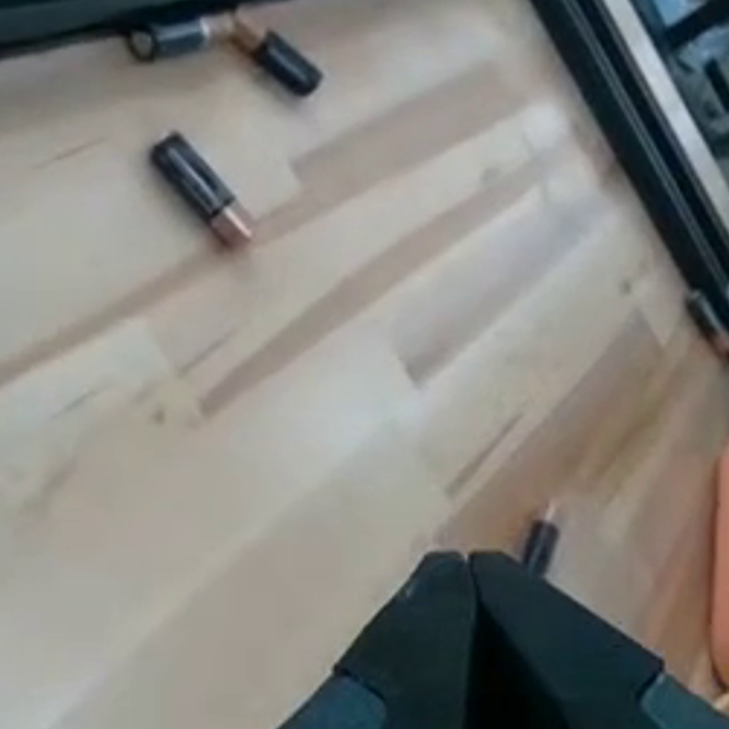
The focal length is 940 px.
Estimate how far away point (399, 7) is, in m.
0.518
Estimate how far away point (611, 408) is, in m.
0.548
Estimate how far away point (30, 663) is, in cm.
26.4
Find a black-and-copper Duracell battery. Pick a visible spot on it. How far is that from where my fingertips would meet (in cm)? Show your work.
Where the fingertips would meet: pixel (479, 600), depth ≈ 11.0 cm
Black-and-copper Duracell battery: pixel (175, 161), depth ≈ 35.2 cm
Ahead = object depth - fingertip depth = 35.2 - 11.0 = 24.2 cm
Right of the fingertips ≈ -9.1 cm
Down from the fingertips ≈ -12.2 cm
Distance = √(ahead² + right² + down²) = √(24.2² + (-9.1)² + (-12.2)²) = 28.6 cm
